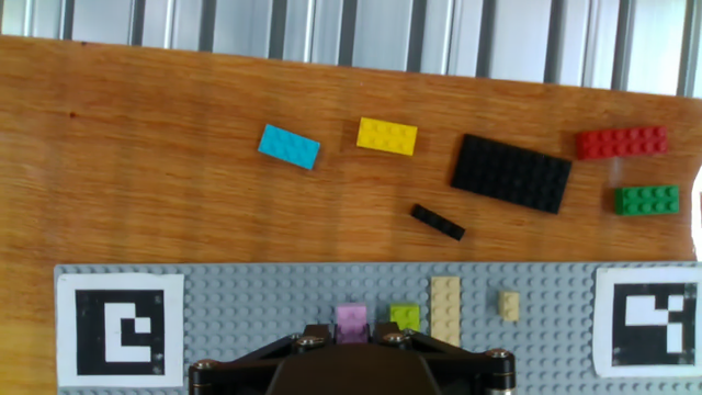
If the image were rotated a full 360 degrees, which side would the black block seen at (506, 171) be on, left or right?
right

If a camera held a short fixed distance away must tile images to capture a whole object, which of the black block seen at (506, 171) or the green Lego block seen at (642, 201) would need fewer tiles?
the green Lego block

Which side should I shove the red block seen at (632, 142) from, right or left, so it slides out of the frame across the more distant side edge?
right

